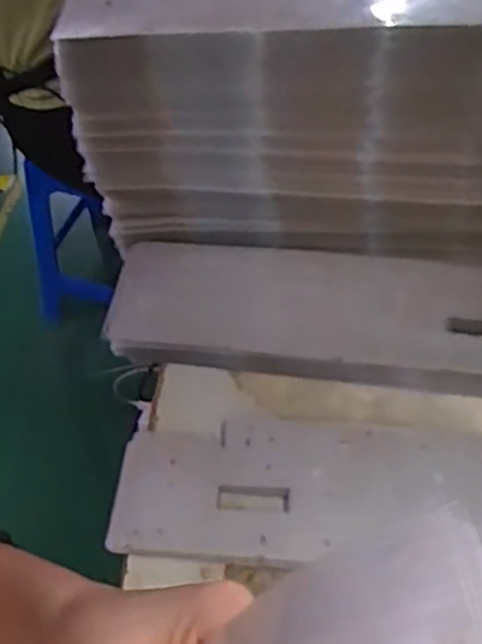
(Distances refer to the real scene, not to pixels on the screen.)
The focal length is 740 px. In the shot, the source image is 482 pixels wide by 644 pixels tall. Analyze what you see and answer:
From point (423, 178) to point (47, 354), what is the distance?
1.24 metres

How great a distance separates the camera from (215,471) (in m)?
0.61

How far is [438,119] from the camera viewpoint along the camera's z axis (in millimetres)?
617

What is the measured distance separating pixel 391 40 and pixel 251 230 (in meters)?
0.23

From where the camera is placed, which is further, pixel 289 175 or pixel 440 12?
pixel 289 175

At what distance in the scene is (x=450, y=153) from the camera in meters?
0.64

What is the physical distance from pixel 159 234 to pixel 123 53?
0.21 meters

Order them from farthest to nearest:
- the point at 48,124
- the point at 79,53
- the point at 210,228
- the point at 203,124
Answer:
1. the point at 48,124
2. the point at 210,228
3. the point at 203,124
4. the point at 79,53

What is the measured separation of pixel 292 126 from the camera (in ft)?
2.06

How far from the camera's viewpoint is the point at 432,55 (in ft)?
1.89

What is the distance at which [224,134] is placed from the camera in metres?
0.64

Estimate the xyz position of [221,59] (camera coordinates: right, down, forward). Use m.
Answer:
(-0.015, -0.203, 0.575)

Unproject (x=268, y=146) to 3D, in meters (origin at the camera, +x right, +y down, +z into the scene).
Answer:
(0.024, -0.153, 0.643)

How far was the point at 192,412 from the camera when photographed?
687 mm

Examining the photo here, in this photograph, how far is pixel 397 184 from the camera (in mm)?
661

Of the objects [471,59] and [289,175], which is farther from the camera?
[289,175]

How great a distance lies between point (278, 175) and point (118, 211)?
166 millimetres

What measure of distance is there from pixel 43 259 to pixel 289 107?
966mm

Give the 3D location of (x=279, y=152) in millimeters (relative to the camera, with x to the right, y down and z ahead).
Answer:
(34, -149, 647)

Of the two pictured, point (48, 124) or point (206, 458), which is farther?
point (48, 124)

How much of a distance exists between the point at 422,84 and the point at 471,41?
5.0cm

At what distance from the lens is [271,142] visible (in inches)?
25.21

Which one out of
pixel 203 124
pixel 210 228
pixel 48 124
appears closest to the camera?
pixel 203 124
